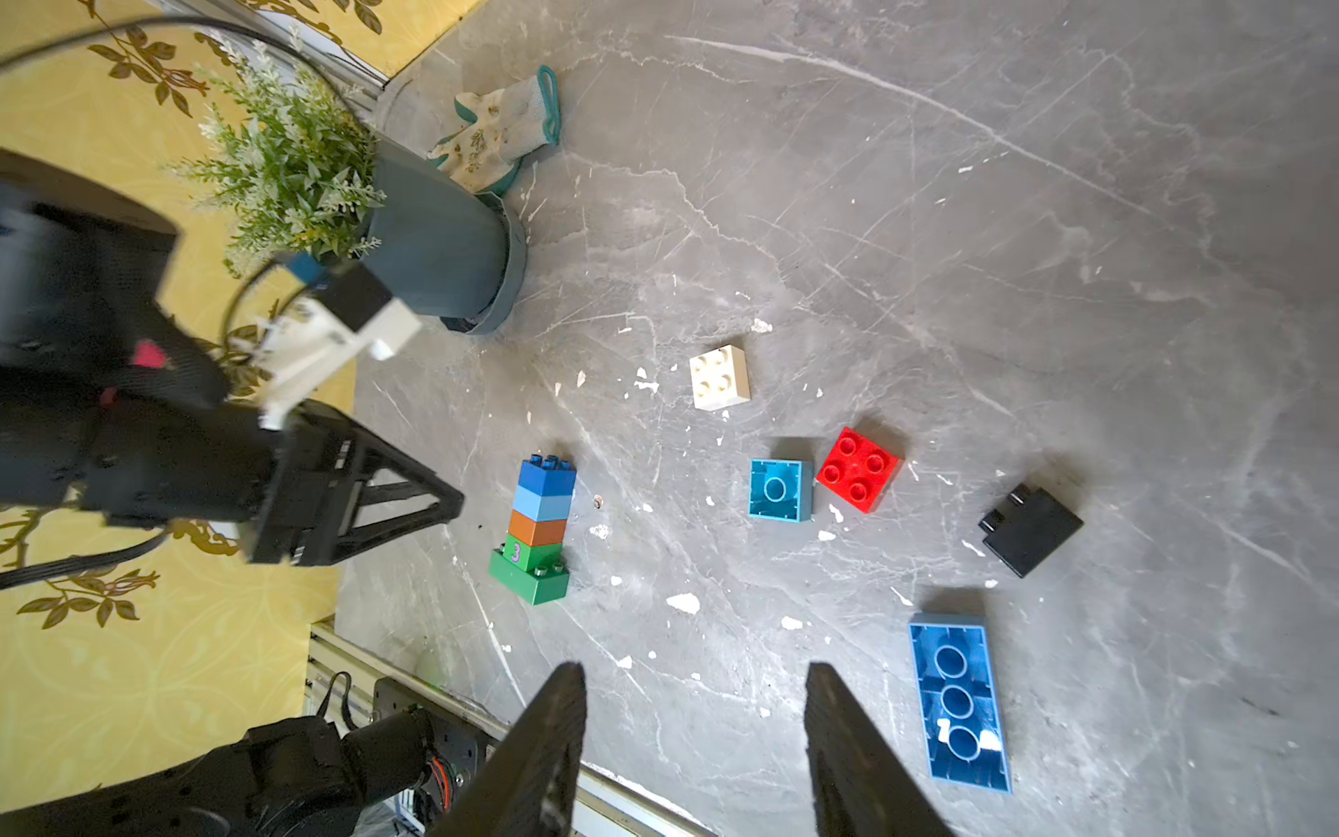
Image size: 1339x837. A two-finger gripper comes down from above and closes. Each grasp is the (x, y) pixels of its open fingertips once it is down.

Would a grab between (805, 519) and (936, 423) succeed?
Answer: No

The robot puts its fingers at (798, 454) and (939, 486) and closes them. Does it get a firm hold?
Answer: No

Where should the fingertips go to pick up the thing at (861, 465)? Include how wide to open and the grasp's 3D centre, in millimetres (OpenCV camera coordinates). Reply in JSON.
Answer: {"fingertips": [[828, 429], [902, 514]], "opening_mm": 58, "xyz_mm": [99, 25, 260]}

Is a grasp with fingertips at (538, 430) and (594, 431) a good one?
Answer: No

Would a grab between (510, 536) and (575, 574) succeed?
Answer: Yes

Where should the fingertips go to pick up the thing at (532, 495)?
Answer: [[549, 607], [566, 546]]

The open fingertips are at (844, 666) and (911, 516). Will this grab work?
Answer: No

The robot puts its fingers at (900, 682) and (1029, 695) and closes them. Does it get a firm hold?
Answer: Yes

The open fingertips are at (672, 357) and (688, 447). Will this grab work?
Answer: No

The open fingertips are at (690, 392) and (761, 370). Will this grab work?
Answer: Yes

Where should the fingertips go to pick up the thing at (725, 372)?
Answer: [[680, 412], [775, 347]]

